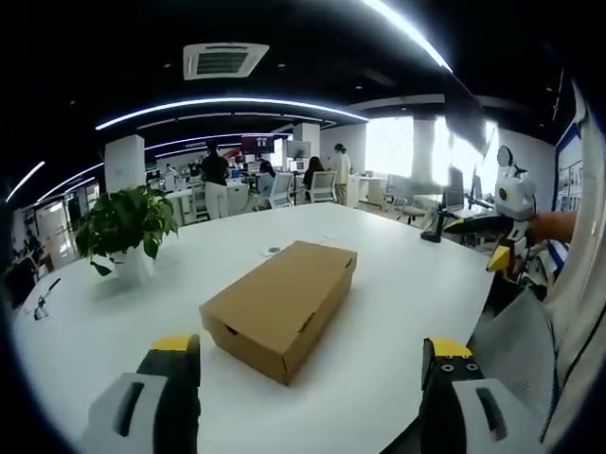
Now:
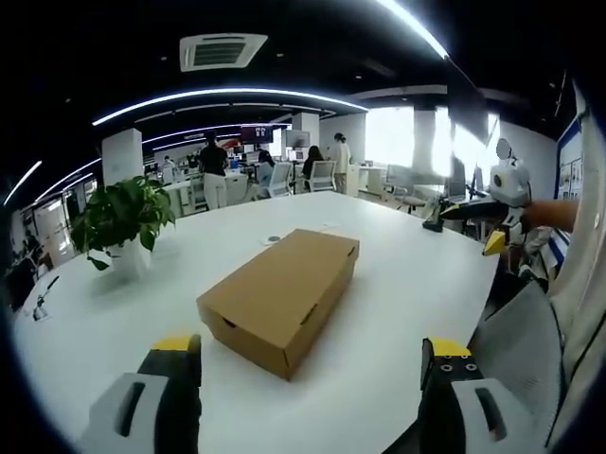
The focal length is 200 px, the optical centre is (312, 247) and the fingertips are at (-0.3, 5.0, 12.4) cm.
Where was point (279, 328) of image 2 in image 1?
[278, 335]
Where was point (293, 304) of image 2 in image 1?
[291, 313]
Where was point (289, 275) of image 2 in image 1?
[288, 286]
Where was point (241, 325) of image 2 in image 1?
[243, 332]
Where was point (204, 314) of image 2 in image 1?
[206, 322]
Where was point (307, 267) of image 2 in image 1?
[305, 278]
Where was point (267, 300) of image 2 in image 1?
[267, 309]
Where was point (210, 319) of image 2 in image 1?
[213, 326]
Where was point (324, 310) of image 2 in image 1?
[321, 320]
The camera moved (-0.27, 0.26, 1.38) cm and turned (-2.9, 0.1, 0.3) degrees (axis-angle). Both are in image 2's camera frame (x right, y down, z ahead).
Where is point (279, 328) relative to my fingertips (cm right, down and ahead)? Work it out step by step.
In image 1: (278, 335)
Lens distortion: small
With the camera's turn undone = (278, 335) rotated by (2.9, -0.1, -0.3) degrees = (279, 323)
Parallax in y = 323 - 328 = -5 px, too small to triangulate
Depth ≈ 21.2 cm
Right of the camera ≈ -3.8 cm
Down from the camera ≈ 9.2 cm
Offset = (right, down, depth) - fingertips = (-3.8, 9.2, 21.2) - (-0.3, 5.0, 12.4) = (-3.5, 4.2, 8.8) cm
Between the fingers? no
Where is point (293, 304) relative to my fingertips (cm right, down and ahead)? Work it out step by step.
In image 1: (291, 313)
Lens distortion: small
With the camera's turn undone = (291, 313) rotated by (2.9, -0.1, -0.3) degrees = (291, 302)
Parallax in x = 291 - 293 = -2 px, too small to triangulate
Depth ≈ 25.1 cm
Right of the camera ≈ -2.6 cm
Down from the camera ≈ 7.4 cm
Offset = (right, down, depth) - fingertips = (-2.6, 7.4, 25.1) - (-0.3, 5.0, 12.4) = (-2.3, 2.4, 12.7) cm
Between the fingers? no
